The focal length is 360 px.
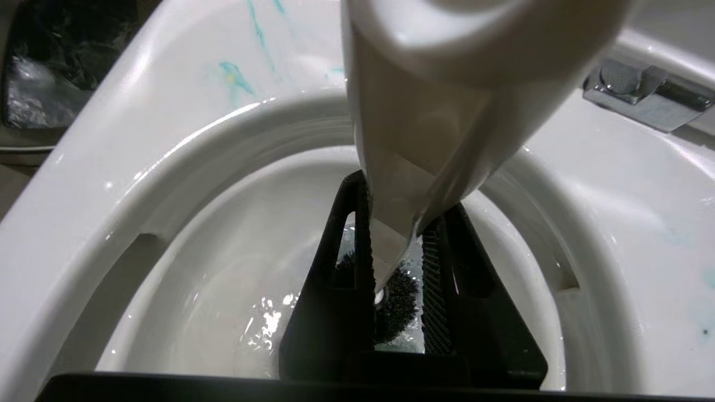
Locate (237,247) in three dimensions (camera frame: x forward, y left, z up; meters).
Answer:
(0.272, 0.092, -0.037)

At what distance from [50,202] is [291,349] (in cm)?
18.1

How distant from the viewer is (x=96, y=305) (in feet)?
0.62

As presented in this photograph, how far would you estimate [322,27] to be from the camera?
0.720 feet

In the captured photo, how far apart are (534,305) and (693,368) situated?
8.8 cm

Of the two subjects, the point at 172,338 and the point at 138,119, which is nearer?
the point at 138,119

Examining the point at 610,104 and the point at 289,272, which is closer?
the point at 610,104

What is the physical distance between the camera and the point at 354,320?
0.07 m

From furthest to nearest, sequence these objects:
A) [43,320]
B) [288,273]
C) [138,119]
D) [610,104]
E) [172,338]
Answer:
[288,273]
[172,338]
[610,104]
[138,119]
[43,320]

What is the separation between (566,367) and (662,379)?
2.42 inches

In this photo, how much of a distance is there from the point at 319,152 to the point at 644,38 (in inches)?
7.80

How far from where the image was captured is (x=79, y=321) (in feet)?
0.59

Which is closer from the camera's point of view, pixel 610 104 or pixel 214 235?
pixel 610 104

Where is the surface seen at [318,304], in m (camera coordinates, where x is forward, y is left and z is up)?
(0.077, 0.009, -0.023)

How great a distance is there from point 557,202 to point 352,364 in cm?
18.8

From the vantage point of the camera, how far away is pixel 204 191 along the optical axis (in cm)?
22.6

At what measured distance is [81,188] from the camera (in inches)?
7.10

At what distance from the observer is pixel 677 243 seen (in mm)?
195

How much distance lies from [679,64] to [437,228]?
182 mm

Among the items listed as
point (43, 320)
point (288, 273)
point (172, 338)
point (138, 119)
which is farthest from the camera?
point (288, 273)

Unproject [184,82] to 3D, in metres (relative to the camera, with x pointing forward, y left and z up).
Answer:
(0.202, 0.099, 0.065)

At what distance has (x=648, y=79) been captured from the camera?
0.20 metres

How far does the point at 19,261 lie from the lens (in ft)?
0.55
